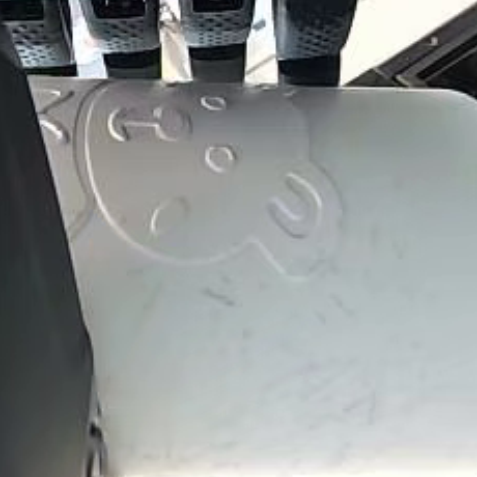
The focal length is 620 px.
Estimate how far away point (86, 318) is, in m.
0.080
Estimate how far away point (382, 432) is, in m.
0.085
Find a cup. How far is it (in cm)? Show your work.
Pixel: (343, 268)
Opposite edges: (291, 87), (304, 473)
Span in pixels = √((304 - 291)² + (473 - 87)²) = 386 px
Real span ≈ 5.7 cm
Distance from the camera = focal length · real span / span in pixels = 620 · 5.7 / 386 = 9.2 cm
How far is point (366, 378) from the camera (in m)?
0.084
